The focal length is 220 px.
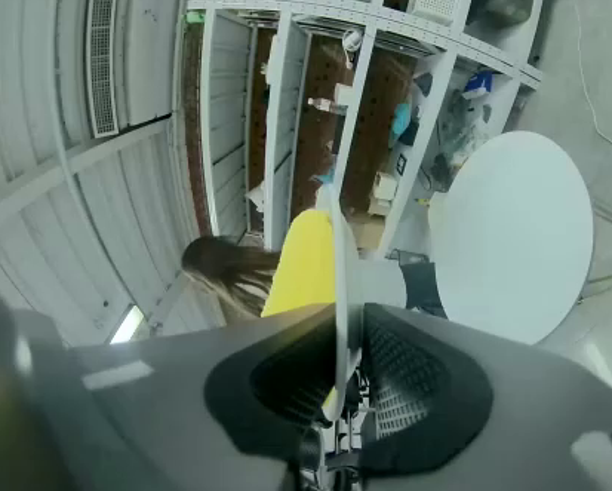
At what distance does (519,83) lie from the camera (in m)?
0.626

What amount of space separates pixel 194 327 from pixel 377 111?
4189 mm

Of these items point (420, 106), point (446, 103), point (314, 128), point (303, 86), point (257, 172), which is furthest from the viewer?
point (257, 172)

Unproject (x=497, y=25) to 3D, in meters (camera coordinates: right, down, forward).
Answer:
(1.066, -1.245, 0.589)

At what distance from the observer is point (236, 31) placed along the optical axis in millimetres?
1032

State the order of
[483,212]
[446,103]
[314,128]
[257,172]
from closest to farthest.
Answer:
[483,212], [446,103], [314,128], [257,172]

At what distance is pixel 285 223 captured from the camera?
219.9 cm

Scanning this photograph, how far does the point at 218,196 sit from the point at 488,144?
163.9 cm

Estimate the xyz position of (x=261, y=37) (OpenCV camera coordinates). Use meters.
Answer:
(-0.406, -1.443, 1.206)

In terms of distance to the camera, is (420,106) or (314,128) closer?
(420,106)

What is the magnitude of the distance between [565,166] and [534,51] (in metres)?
1.300

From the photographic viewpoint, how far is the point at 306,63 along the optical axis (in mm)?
1271

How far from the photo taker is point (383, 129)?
59.59 inches

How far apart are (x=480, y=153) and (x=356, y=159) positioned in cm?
139.3

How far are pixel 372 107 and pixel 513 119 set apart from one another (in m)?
1.005

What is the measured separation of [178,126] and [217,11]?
1189 mm

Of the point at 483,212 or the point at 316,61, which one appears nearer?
the point at 483,212

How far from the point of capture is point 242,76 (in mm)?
1350

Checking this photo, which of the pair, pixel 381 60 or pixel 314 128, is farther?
pixel 314 128

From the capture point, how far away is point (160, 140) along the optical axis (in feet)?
6.468

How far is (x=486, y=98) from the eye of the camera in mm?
862

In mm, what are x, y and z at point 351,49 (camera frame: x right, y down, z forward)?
(189, -973, 839)

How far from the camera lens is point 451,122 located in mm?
1101
